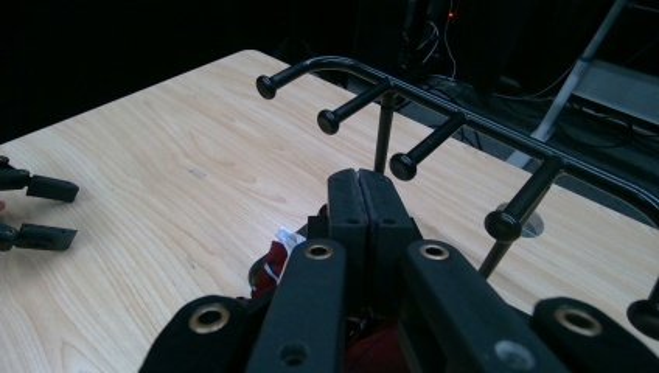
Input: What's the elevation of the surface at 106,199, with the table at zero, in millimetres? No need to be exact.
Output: 0
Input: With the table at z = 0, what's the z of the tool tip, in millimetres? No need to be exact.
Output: 194
